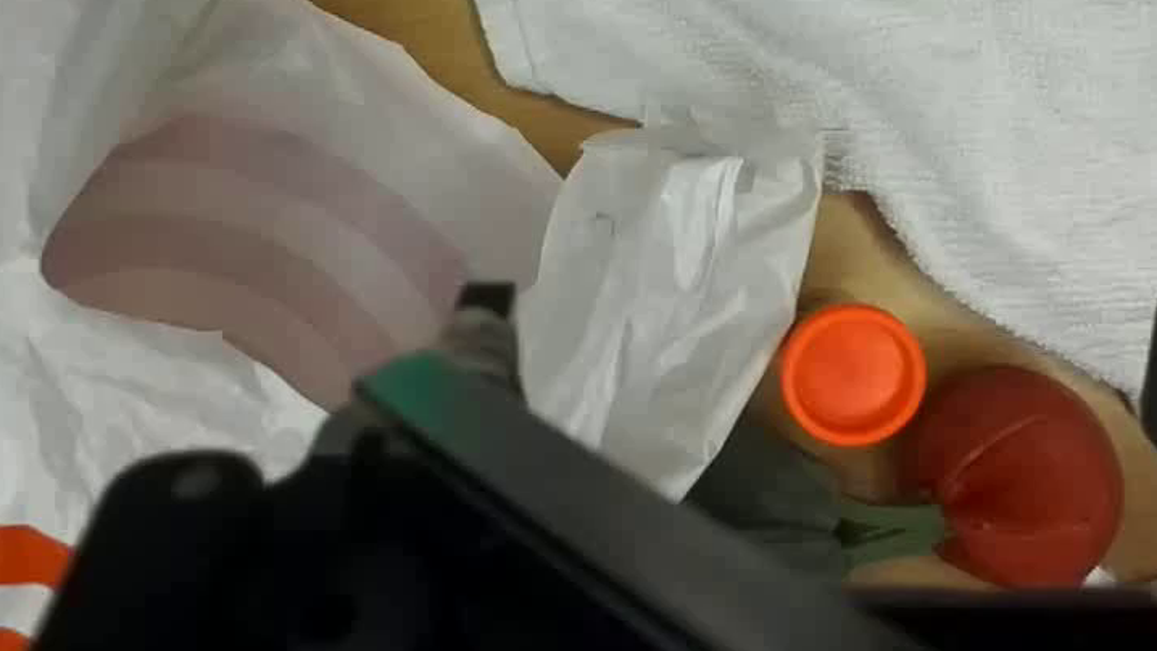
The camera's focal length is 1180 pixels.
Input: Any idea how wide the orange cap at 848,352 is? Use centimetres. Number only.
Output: 5.2
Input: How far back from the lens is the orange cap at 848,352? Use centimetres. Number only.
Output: 43.6
